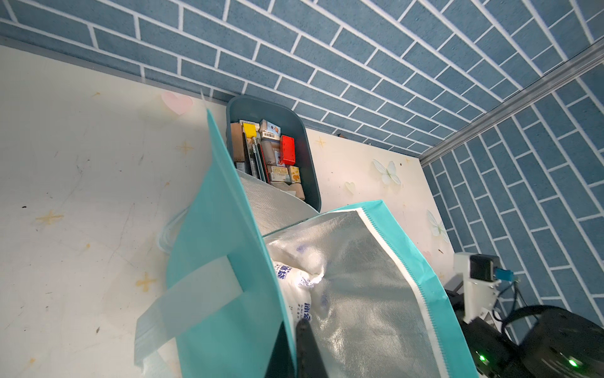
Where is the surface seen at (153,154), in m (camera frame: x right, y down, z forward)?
(-0.238, -0.075, 0.355)

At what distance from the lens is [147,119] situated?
0.373 metres

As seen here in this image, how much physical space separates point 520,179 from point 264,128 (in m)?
0.733

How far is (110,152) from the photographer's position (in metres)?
0.326

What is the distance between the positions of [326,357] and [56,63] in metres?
0.549

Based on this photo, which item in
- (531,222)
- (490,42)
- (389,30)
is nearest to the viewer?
(389,30)

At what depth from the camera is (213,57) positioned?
1.284 feet

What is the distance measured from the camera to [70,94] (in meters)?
0.331

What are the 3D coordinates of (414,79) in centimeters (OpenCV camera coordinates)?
(28.6, -27.4, 50.4)

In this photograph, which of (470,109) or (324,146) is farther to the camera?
(470,109)

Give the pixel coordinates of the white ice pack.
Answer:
(294, 285)

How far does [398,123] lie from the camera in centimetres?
63.6

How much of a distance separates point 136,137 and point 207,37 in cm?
19.9

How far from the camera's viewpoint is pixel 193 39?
361 millimetres

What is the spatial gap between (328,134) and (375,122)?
147 millimetres

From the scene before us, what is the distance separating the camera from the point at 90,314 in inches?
9.93

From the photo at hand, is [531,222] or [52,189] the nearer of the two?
[52,189]

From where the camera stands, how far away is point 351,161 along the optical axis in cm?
60.4
